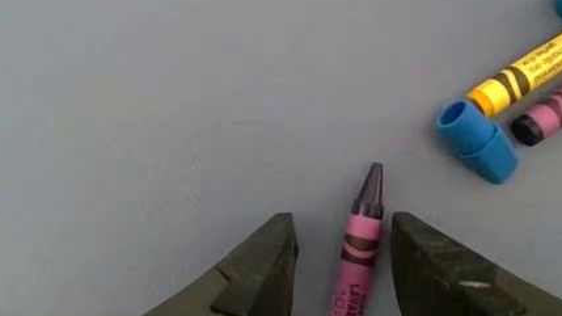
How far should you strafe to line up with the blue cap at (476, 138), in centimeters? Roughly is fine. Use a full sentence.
In the left-right direction, the blue cap at (476, 138) is displaced from the claw by 3 centimeters to the right.
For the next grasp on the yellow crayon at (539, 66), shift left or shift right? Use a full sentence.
Aligning the TCP with the yellow crayon at (539, 66) requires a shift to the right.
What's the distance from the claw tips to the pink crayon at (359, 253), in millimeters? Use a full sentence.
The Euclidean distance from the gripper fingertips to the pink crayon at (359, 253) is 8 millimeters.
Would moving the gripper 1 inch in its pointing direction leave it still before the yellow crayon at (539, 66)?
No.
